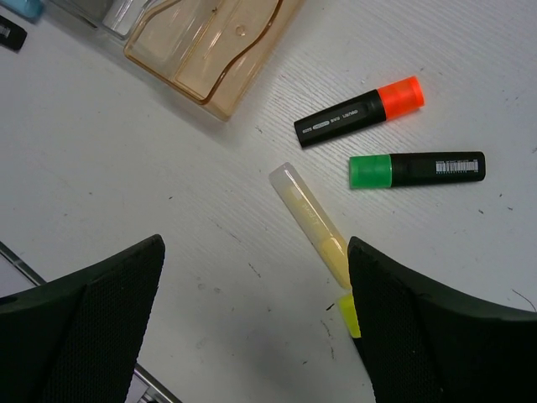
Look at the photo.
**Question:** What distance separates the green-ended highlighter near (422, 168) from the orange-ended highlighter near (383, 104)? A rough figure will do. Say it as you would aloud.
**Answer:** six centimetres

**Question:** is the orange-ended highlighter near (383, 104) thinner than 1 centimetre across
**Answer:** no

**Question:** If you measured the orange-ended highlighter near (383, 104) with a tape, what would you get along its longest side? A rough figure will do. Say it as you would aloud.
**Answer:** ten centimetres

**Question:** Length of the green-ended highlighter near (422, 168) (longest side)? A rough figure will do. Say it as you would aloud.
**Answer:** eleven centimetres

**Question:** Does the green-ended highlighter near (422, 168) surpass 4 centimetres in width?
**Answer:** no

